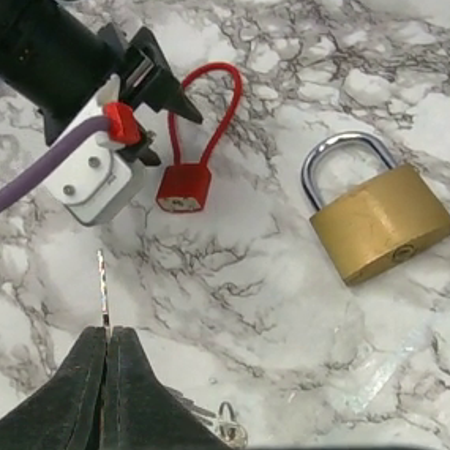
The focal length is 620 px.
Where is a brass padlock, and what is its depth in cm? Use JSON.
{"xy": [387, 218], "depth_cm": 34.9}
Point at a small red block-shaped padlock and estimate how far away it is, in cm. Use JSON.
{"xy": [183, 190], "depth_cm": 43.8}
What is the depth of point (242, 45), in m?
0.50
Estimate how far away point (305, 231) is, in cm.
39.4
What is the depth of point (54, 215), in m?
0.53
